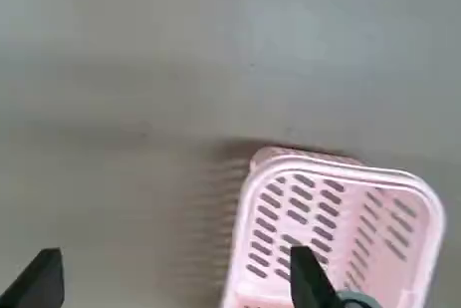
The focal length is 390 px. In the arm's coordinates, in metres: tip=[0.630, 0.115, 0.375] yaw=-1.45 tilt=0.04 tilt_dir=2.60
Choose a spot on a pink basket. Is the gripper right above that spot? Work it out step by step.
Pink basket: at (340, 169)
Where the gripper would land: (203, 113)
Gap right in the picture ≈ 0.136 m
Gap up in the picture ≈ -0.034 m
Picture right, in the arm's axes = (cos(yaw), sin(yaw)) = (cos(-1.45), sin(-1.45)) = (0.121, -0.993)
Picture up, in the arm's axes = (-sin(yaw), cos(yaw)) = (0.993, 0.121)
Move = gap right × picture right + gap up × picture up = 0.136 × (0.121, -0.993) + (-0.034) × (0.993, 0.121) = (-0.017, -0.139) m
Goal = tip + move = (0.630, 0.115) + (-0.017, -0.139) = (0.613, -0.024) m
Length of the move = √((-0.017)² + (-0.139)²) = 0.140 m
Lined up (within 0.02 m)? 0.140 ≥ 0.02, so no
